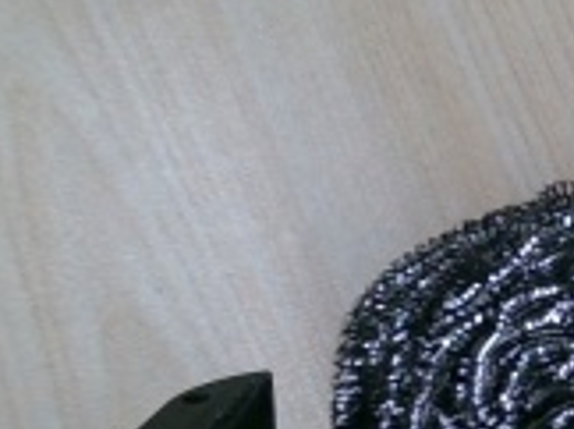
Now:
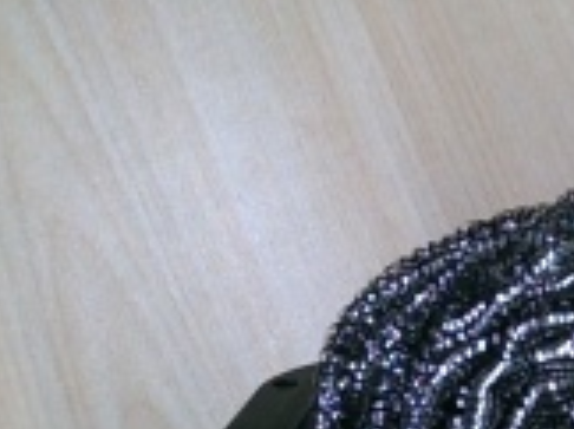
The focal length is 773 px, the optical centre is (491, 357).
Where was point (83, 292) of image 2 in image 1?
[54, 178]
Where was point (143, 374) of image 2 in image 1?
[129, 279]
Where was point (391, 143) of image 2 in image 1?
out of view
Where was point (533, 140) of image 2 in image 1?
out of view
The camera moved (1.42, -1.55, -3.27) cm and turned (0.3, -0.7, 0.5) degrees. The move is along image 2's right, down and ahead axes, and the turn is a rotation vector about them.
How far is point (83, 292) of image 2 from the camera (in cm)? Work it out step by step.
Same point in image 1: (54, 178)
Lens distortion: small
Corrected for the turn = (54, 178) rotated by (-0.3, 0.7, -0.5) degrees = (65, 187)
Shift in y = 187 - 292 = -105 px
Pixels from centre = 187 - 357 = -170 px
Depth = (focal length * move down - pixels from centre * move ahead) / shift = (773 * (-1.55) - (-170) * (-3.27)) / (-105) = (-1198.15 - 555.9) / (-105) = -1754.05 / (-105) = 16.7 cm
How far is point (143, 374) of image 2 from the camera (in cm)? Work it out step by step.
Same point in image 1: (129, 279)
Lens distortion: small
Corrected for the turn = (129, 279) rotated by (-0.3, 0.7, -0.5) degrees = (140, 287)
Shift in y = 287 - 374 = -87 px
Pixels from centre = 287 - 357 = -70 px
Depth = (focal length * move down - pixels from centre * move ahead) / shift = (773 * (-1.55) - (-70) * (-3.27)) / (-87) = (-1198.15 - 228.9) / (-87) = -1427.05 / (-87) = 16.4 cm
